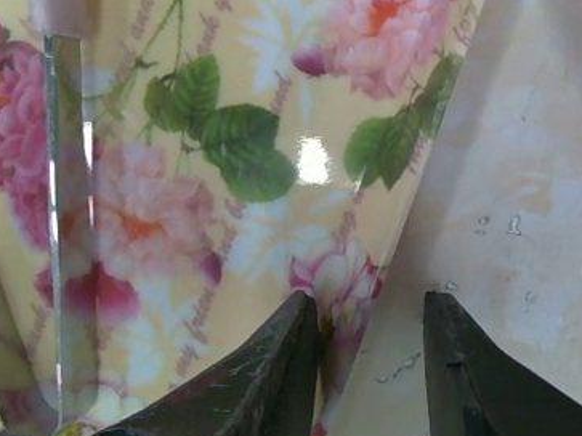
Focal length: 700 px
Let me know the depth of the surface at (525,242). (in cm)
14.5 centimetres
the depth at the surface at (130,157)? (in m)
0.158 metres
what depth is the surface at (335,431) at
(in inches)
6.2 inches
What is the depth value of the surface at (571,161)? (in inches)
5.6 inches
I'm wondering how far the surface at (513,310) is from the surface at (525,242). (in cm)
1.5 centimetres
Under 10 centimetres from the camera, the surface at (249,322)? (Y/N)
N
